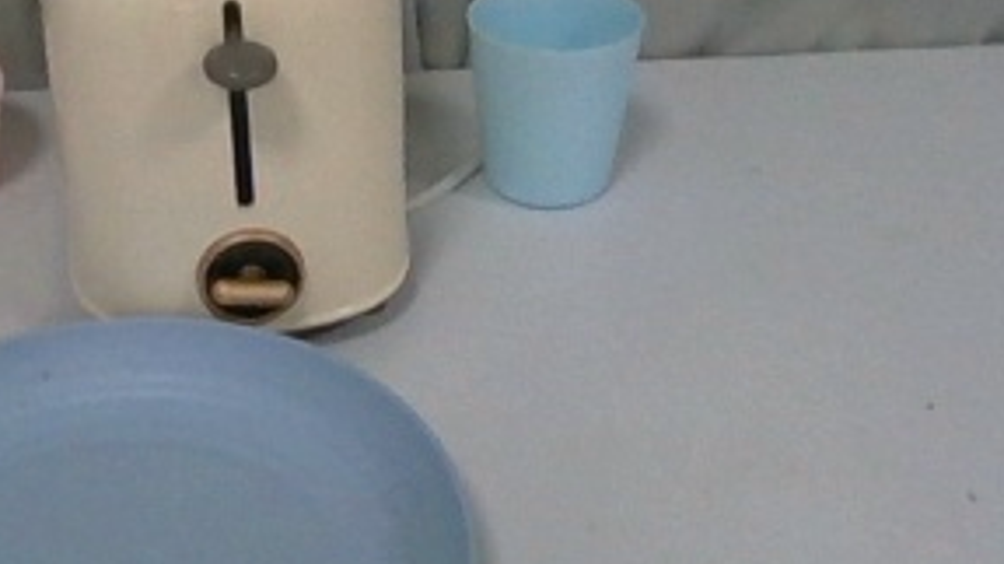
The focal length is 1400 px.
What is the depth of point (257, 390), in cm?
50.0
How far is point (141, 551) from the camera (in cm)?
44.8
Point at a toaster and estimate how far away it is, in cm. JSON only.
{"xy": [222, 36], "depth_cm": 47.5}
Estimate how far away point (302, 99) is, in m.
0.492
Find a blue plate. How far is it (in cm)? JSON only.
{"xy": [190, 544], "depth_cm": 45.1}
